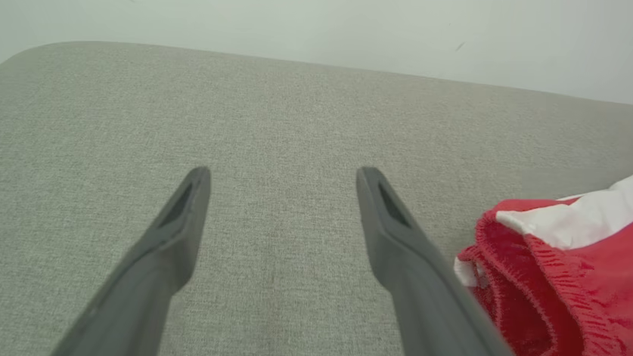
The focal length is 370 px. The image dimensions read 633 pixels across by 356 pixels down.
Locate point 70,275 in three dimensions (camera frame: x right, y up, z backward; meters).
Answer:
(-0.139, -0.056, -0.199)

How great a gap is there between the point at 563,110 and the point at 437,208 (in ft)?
1.00

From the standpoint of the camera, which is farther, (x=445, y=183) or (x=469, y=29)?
(x=469, y=29)

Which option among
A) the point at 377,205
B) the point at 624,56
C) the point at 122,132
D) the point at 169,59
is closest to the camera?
the point at 377,205

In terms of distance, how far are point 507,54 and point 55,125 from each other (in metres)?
0.69

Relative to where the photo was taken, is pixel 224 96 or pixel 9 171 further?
pixel 224 96

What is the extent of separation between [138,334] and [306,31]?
596 mm

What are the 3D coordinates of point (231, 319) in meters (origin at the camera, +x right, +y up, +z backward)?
(-0.046, -0.076, -0.202)

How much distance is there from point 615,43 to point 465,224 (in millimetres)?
625

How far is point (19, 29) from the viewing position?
54.6 cm

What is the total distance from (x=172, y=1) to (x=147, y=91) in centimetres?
29.4

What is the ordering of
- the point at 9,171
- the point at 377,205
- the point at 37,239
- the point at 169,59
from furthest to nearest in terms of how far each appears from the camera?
1. the point at 169,59
2. the point at 9,171
3. the point at 37,239
4. the point at 377,205

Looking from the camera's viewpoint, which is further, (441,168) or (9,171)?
(441,168)

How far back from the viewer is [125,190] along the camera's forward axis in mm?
243

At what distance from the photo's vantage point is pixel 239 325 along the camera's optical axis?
20.1 cm

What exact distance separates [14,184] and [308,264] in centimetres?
21.0

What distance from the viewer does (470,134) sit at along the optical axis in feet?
1.20

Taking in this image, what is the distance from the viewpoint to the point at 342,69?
1.514ft

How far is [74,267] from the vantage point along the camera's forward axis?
202mm

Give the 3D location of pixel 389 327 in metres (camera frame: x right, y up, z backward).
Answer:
(0.039, -0.082, -0.216)

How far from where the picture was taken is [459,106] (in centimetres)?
41.5

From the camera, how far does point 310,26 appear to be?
1.937 feet

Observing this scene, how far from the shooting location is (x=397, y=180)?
0.964 feet
